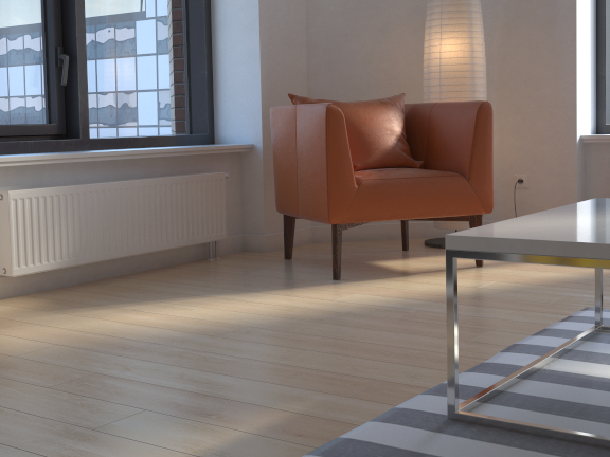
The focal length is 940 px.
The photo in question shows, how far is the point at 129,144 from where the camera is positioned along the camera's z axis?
4.78m

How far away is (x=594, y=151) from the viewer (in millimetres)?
5419

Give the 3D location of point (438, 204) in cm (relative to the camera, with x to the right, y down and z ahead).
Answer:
(62, -11, 437)

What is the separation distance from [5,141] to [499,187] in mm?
2867

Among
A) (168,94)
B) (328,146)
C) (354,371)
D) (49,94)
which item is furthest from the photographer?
(168,94)

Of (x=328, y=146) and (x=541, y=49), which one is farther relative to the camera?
(x=541, y=49)

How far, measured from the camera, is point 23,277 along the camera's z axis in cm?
402

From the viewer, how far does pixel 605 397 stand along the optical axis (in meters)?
2.37

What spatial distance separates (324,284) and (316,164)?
1.77 ft

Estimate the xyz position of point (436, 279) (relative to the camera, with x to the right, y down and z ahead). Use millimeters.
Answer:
(584, 227, 4204)

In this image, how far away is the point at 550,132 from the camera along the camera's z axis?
5.40 m

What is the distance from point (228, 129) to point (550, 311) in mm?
2387

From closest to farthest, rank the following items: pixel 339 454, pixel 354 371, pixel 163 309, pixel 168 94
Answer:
pixel 339 454, pixel 354 371, pixel 163 309, pixel 168 94

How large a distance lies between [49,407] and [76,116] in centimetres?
238

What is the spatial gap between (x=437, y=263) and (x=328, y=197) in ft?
2.65

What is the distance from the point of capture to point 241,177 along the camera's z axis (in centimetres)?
525

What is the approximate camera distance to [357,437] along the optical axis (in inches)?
82.9

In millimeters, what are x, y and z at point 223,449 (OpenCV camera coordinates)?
(-178, 484, 2080)

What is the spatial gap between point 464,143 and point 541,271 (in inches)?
27.3

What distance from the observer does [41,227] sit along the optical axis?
3.97m

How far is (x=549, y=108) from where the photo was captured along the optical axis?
5385 mm

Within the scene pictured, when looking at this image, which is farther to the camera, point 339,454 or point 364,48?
point 364,48

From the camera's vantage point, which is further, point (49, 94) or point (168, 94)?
point (168, 94)
